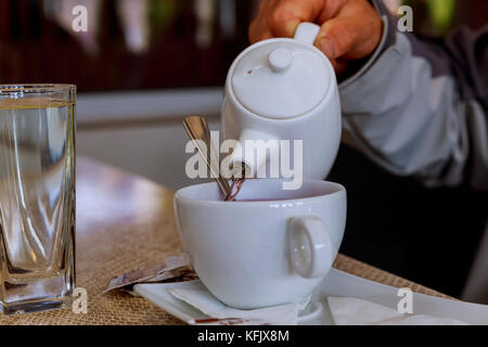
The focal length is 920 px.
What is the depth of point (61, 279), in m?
0.574
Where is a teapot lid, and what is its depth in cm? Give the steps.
Location: (282, 76)
Edge pixels: (234, 94), (325, 58)
Apparent size = √((325 − 234)² + (94 − 58)²) = 98 px
Actual size ≈ 6.2 cm
Distance from the camera = focal length × actual size ÷ apparent size = 920 × 6.2 ÷ 98 = 58.2 cm
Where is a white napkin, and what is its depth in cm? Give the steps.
Location: (377, 315)
Edge pixels: (329, 307), (466, 324)
Apparent size = √((466 − 329)² + (324 − 307)²) = 138 px
Actual size ≈ 7.8 cm
Distance from the camera = focal length × actual size ÷ apparent size = 920 × 7.8 ÷ 138 = 52.0 cm
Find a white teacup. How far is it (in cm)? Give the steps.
Location: (261, 240)
Edge pixels: (183, 242), (342, 235)
Apparent size = √((342 − 183)² + (242 − 235)²) = 159 px
Actual size ≈ 8.9 cm
Distance from the camera = focal length × actual size ÷ apparent size = 920 × 8.9 ÷ 159 = 51.5 cm
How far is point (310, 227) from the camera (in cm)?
49.6
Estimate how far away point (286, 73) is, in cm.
57.8
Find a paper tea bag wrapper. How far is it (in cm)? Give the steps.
Location: (152, 273)
Edge pixels: (102, 293), (189, 262)
Apparent size = √((189 − 102)² + (293 − 262)²) = 92 px
Actual size ≈ 5.9 cm
Distance from the camera = focal length × actual size ÷ apparent size = 920 × 5.9 ÷ 92 = 59.0 cm
